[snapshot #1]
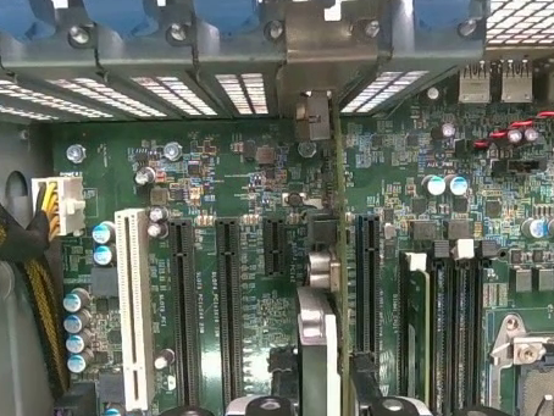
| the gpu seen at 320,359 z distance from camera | 13.3 cm |
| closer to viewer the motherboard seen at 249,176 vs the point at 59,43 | the point at 59,43 |
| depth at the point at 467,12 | 9.2 cm |
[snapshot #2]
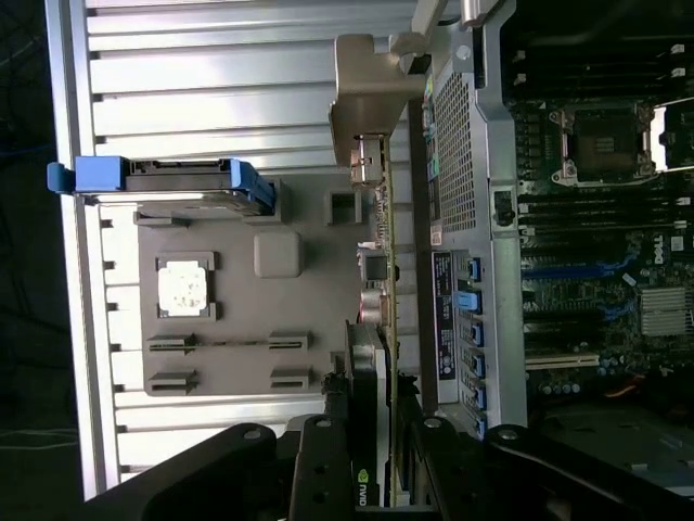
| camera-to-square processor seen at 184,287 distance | 38.7 cm |
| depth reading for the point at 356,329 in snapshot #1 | 21.5 cm |
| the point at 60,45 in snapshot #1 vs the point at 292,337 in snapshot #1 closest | the point at 60,45 in snapshot #1 |
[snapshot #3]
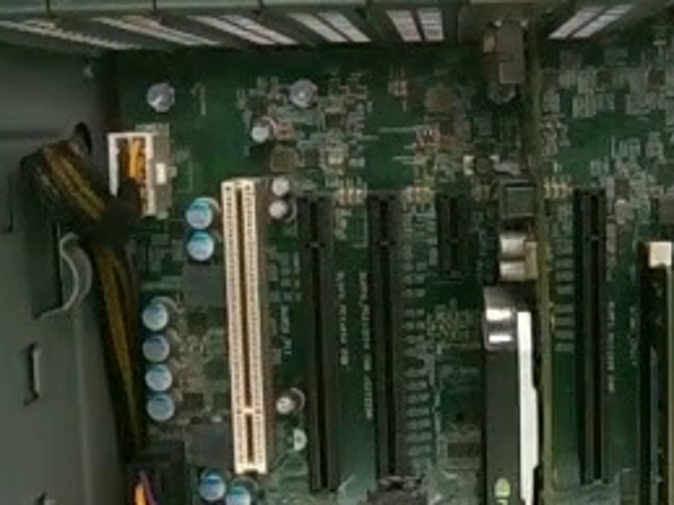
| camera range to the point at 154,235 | 31.7 cm |
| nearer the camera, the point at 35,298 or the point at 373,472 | the point at 35,298 |
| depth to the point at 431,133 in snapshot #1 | 20.9 cm |
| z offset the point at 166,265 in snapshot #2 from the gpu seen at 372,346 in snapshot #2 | 25.0 cm |
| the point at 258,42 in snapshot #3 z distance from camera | 29.1 cm |
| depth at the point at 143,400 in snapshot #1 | 20.6 cm |
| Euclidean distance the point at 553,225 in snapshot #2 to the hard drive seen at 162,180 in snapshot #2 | 33.2 cm |
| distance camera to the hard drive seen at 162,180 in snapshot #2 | 25.3 cm |
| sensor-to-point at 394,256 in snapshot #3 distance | 30.4 cm |
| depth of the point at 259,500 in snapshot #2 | 9.7 cm |
